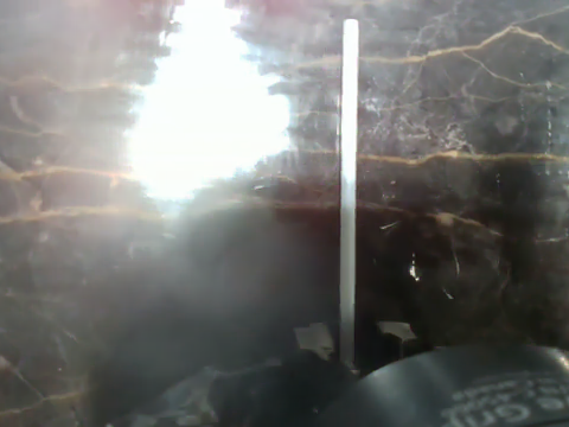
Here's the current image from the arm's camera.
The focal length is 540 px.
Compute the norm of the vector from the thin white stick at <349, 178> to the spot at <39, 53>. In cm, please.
The distance is about 12.3 cm.
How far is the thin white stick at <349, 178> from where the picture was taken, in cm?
Estimated at 20.8 cm.
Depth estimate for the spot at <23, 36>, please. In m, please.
Somewhere near 0.190 m.
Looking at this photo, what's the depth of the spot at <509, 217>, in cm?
Approximately 21.6 cm.
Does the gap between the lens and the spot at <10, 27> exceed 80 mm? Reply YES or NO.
YES
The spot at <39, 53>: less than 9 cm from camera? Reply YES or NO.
NO
